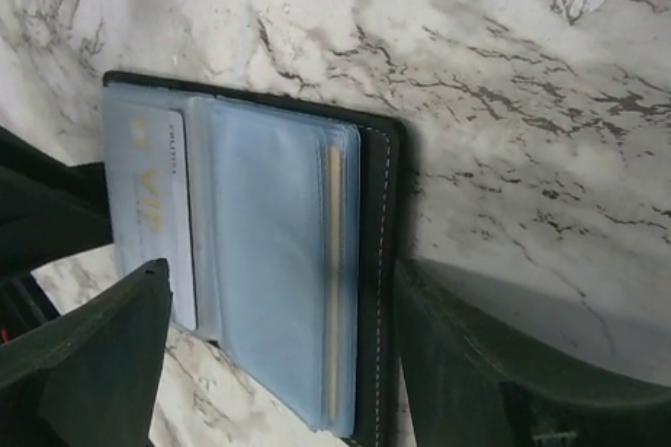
Measured from the fingertips, the card holder at column 231, row 125 is 5 cm away.
